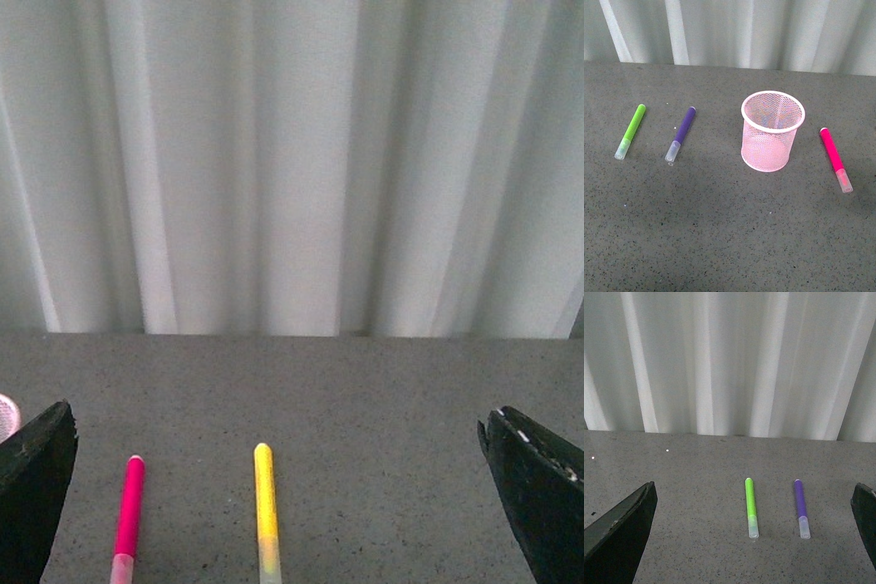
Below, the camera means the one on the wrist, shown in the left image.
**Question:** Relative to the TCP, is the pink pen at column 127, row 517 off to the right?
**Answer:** no

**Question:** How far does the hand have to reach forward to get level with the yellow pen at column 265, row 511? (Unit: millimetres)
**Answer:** about 188 millimetres

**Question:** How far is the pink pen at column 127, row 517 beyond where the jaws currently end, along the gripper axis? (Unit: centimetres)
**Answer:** about 18.6 centimetres

